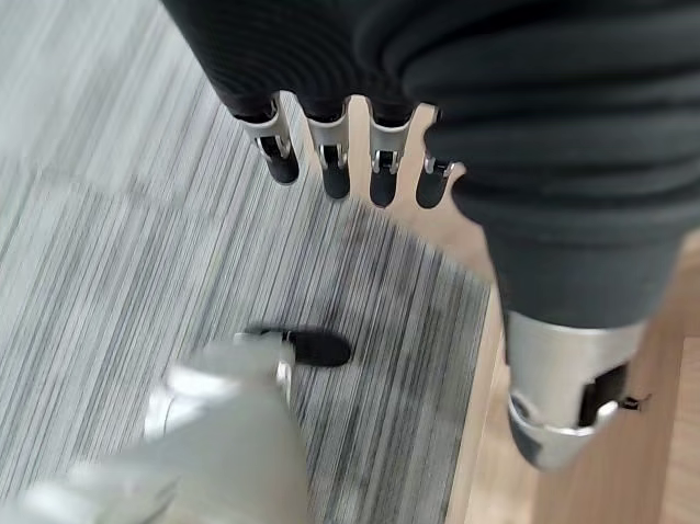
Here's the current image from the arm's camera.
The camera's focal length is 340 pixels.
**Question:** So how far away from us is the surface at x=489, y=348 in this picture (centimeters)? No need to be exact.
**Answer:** 56 cm or so.

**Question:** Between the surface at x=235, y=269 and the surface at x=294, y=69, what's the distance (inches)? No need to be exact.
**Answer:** approx 21 in

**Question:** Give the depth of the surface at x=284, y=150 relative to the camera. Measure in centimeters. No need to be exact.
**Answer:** The surface at x=284, y=150 sits about 16 cm away.

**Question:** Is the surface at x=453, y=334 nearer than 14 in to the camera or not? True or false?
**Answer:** False.

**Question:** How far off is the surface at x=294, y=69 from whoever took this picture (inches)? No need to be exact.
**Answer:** Around 3 in.

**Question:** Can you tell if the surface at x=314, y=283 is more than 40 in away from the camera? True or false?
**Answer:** False.

